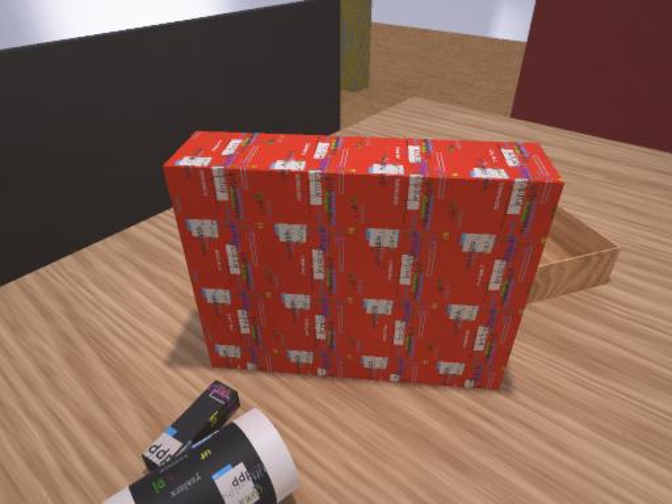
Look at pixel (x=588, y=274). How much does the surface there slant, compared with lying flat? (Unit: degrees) 90
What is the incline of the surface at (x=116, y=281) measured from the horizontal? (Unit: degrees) 0
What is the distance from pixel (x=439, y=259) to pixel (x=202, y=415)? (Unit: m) 0.18
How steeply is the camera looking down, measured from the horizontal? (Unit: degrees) 36
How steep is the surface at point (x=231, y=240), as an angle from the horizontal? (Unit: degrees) 90
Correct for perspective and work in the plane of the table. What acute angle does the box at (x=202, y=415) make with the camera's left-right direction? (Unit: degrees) 60
